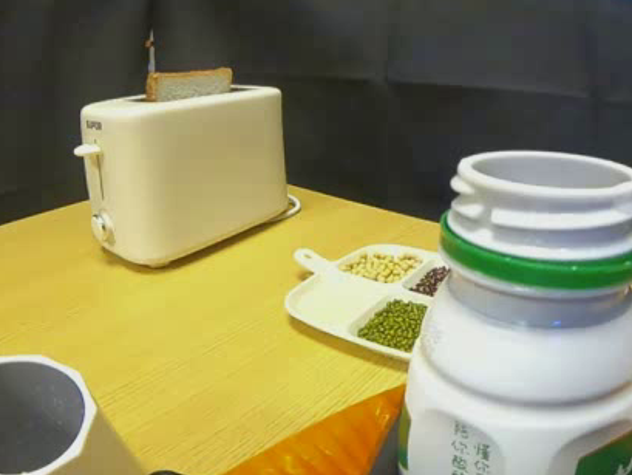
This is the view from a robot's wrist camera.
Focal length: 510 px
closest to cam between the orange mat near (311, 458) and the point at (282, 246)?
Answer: The orange mat near (311, 458) is closest.
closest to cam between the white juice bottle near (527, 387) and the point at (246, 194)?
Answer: The white juice bottle near (527, 387) is closest.
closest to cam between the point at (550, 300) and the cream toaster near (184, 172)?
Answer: The point at (550, 300) is closest.
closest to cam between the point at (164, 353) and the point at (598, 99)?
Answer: The point at (164, 353) is closest.
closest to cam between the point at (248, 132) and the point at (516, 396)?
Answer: The point at (516, 396) is closest.
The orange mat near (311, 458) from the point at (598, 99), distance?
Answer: Around 57.4 centimeters.
